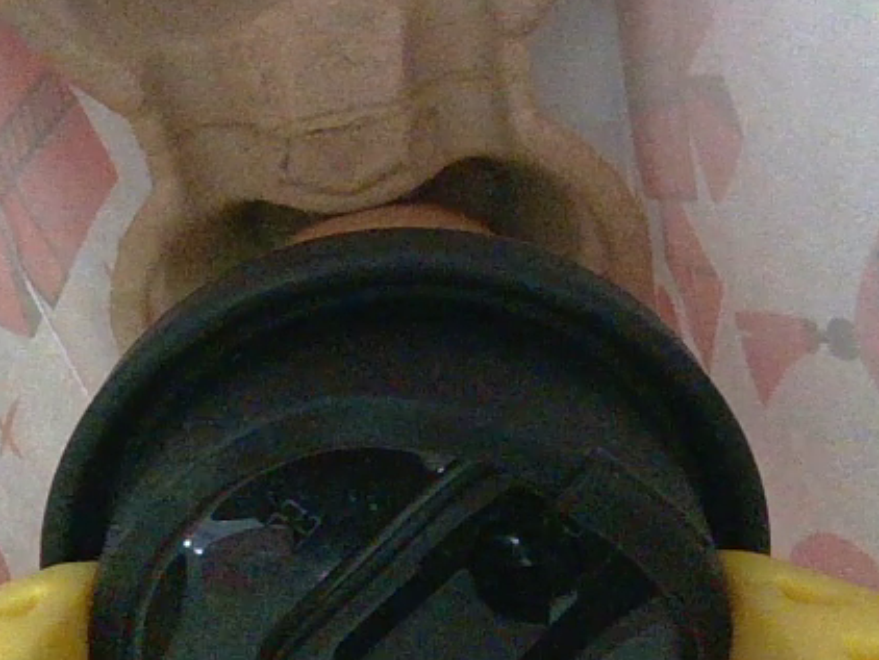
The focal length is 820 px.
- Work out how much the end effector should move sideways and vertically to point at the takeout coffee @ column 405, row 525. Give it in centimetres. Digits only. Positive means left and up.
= +0.0, +2.0
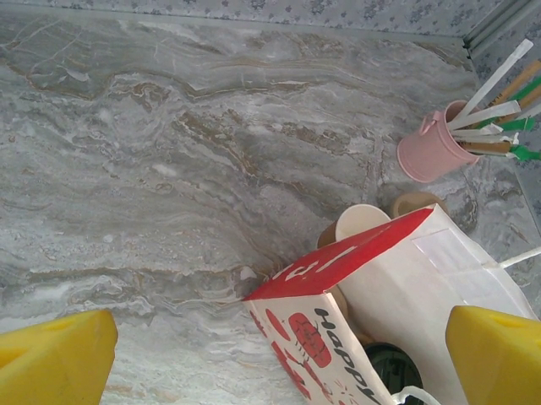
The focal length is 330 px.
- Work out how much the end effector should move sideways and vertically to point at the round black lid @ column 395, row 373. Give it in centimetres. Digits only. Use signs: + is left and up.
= -12.0, -23.0
